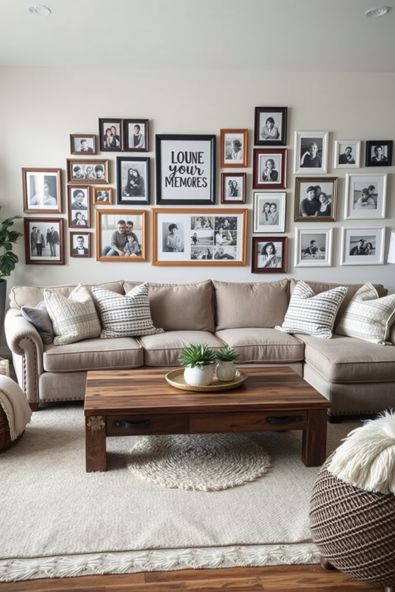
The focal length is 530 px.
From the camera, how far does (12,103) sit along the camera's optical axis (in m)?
4.61

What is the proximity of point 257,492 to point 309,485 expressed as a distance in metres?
0.28

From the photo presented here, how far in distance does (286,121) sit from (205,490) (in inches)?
134

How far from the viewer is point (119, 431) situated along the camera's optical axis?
274cm

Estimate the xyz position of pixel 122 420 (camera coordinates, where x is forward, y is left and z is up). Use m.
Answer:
(2.73, 0.39, -0.65)

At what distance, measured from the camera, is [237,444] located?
10.2ft

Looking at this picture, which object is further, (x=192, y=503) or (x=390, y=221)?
(x=390, y=221)

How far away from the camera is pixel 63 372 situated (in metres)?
3.67

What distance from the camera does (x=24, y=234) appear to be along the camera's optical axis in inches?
187

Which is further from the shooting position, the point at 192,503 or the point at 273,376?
the point at 273,376

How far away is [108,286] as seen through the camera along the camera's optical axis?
4363 mm

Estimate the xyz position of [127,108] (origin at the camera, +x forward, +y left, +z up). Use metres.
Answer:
(4.67, 0.62, 1.66)

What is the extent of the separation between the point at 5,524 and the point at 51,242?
2944 mm

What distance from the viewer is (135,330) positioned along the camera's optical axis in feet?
13.4

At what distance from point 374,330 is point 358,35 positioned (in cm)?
220

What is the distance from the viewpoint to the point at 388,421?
1988 millimetres

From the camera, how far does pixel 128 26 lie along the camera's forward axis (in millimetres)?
3742

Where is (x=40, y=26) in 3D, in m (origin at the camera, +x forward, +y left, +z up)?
(3.75, 1.12, 1.91)

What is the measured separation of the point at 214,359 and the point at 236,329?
1.38 meters

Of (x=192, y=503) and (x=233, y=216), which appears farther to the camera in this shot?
(x=233, y=216)

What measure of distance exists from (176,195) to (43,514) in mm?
3103

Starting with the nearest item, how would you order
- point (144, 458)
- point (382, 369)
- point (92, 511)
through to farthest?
point (92, 511) < point (144, 458) < point (382, 369)

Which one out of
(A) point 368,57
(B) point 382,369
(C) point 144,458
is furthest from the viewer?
(A) point 368,57
